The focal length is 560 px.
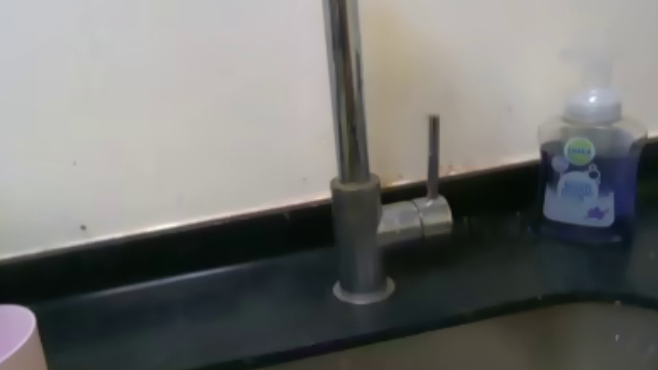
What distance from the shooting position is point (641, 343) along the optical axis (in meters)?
0.413

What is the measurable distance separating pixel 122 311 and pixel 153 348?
0.071m

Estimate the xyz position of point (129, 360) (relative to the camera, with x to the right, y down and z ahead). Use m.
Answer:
(-0.146, 0.128, 0.385)

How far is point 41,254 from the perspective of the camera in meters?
0.459

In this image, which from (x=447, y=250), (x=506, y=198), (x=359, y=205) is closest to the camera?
(x=359, y=205)

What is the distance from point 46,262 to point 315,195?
24.6 cm

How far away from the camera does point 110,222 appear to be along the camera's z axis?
476mm

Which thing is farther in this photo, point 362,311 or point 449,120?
point 449,120

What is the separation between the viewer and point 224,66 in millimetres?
466

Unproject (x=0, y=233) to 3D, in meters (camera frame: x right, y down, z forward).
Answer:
(-0.285, 0.042, 0.455)

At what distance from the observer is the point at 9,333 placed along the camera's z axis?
1.009 ft

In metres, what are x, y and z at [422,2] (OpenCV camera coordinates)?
(0.078, -0.155, 0.497)

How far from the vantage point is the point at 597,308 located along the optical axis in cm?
41.9

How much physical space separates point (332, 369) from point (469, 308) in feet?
0.364

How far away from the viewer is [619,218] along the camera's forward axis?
48.8cm

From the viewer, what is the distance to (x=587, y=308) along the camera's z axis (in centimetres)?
42.0

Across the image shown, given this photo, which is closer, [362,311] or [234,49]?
[362,311]

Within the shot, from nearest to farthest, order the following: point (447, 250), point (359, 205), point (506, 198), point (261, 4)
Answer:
point (359, 205) < point (261, 4) < point (447, 250) < point (506, 198)

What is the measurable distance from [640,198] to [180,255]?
1.461 ft

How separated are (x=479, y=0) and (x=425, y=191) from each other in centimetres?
17.3

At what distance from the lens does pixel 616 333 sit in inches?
16.60

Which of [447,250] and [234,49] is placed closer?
[234,49]

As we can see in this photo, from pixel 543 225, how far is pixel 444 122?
0.130 meters
